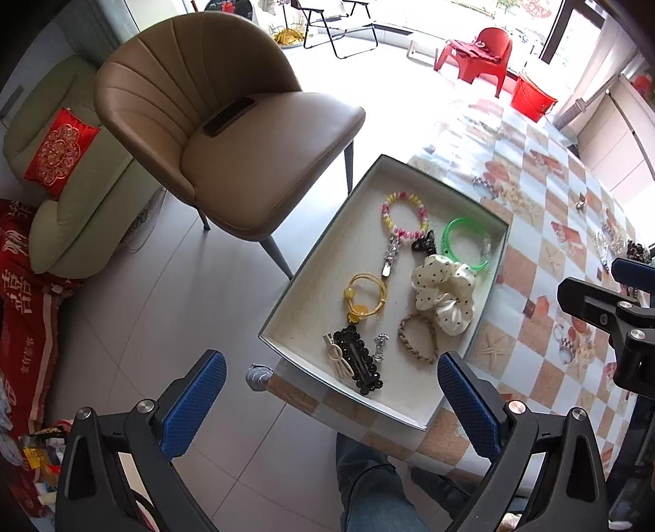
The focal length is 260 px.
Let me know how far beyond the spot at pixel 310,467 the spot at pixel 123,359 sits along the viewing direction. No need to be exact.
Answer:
15 cm
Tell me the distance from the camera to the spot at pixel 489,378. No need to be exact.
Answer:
26 cm
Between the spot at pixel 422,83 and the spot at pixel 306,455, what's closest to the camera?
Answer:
the spot at pixel 306,455
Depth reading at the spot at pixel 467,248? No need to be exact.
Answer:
31 cm
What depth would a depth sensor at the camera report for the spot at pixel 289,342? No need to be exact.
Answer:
29 cm
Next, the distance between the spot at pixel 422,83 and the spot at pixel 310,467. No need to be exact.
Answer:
212 cm
